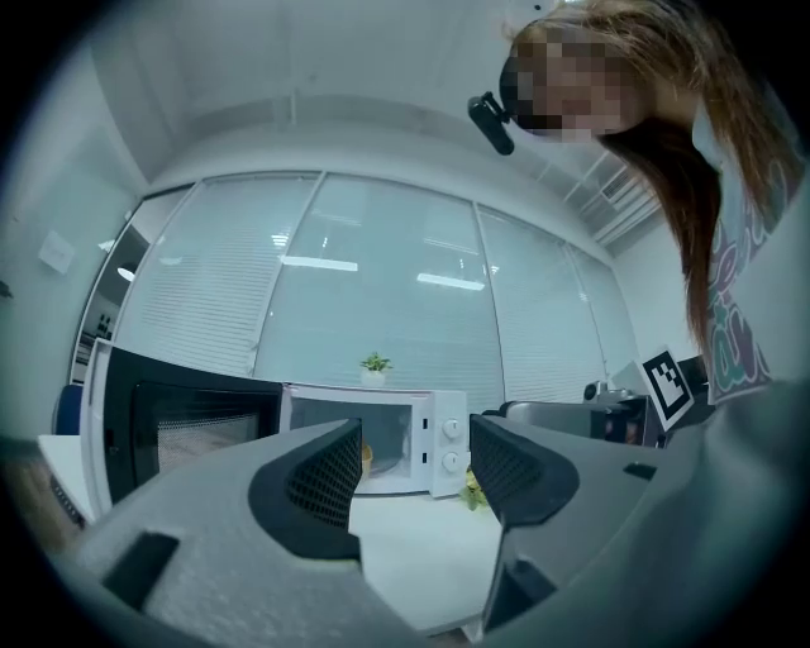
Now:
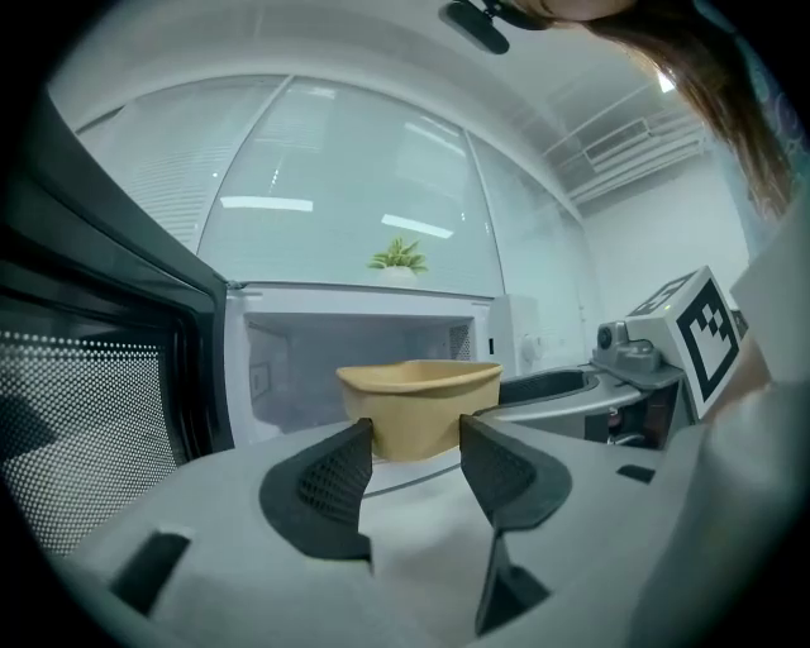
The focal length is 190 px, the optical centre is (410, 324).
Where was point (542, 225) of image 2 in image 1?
[558, 281]
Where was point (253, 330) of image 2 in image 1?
[295, 401]
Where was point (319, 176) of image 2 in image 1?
[346, 275]
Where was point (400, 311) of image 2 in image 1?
[363, 401]
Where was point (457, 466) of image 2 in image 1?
[396, 495]
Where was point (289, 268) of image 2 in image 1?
[323, 348]
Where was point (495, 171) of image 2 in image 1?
[505, 236]
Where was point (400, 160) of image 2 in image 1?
[410, 250]
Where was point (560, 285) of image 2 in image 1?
[578, 340]
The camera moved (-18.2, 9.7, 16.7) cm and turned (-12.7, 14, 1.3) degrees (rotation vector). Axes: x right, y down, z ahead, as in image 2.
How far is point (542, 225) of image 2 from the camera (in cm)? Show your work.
In image 1: (558, 281)
Lens distortion: too large to triangulate
Depth ≈ 111.3 cm
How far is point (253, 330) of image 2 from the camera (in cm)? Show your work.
In image 1: (295, 401)
Lens distortion: too large to triangulate
Depth ≈ 17.3 cm
